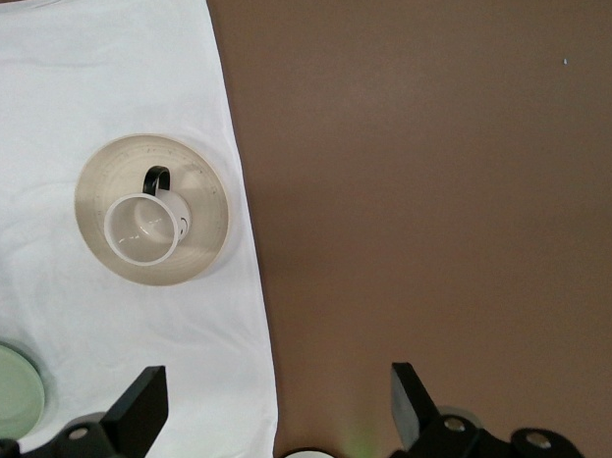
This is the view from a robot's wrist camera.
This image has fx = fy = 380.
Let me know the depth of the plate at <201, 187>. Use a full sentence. Looking through the camera, the plate at <201, 187> is about 57 centimeters away.
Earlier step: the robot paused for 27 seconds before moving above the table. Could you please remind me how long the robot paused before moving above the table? The robot paused for 27 seconds.
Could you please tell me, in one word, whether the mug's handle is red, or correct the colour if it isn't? Black.
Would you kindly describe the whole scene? A mug rests on a round beige dish, which sits on a cloth covering the left part of a brown surface. Part of a round, pale green object is visible at the left edge, and dark gripper parts reach in from the bottom. The right side of the surface is mostly empty.
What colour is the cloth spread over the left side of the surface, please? The cloth is white.
